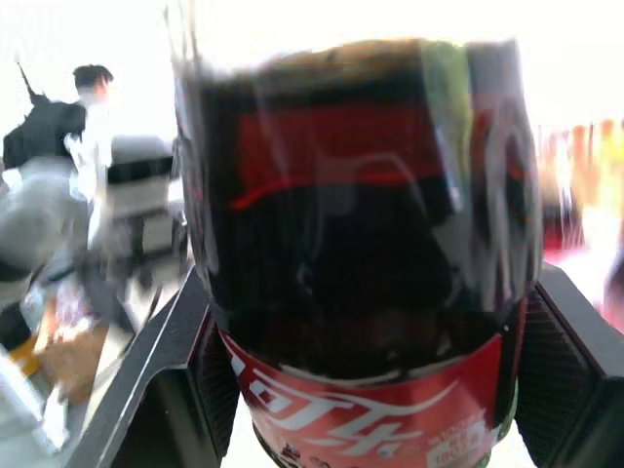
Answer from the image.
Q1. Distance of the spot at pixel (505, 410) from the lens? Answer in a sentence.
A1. That's 2.6 inches.

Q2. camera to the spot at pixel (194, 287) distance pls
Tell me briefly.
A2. Maybe 2.8 inches.

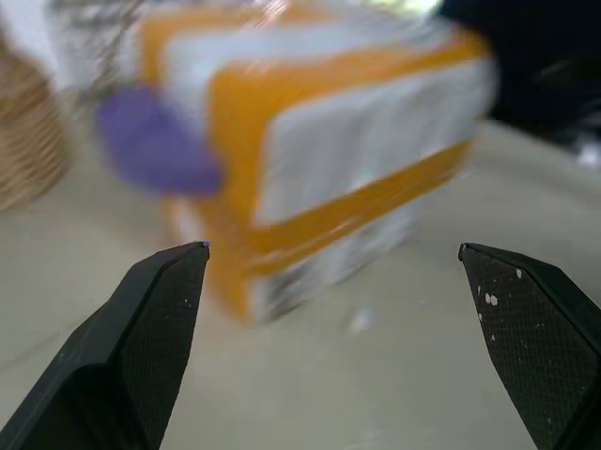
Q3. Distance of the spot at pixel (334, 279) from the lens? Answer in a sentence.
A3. That's 12.9 inches.

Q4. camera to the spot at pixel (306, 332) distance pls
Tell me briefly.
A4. Maybe 11.3 inches.

